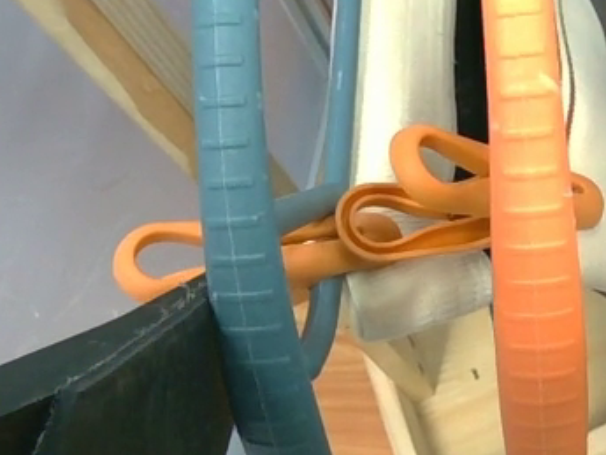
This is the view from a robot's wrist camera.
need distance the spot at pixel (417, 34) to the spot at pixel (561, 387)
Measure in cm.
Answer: 12
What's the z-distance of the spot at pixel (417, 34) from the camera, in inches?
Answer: 8
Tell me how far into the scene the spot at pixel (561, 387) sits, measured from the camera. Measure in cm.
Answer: 12
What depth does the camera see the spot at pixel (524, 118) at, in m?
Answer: 0.12
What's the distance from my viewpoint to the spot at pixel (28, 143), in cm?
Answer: 44
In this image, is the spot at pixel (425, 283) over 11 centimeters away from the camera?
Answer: yes
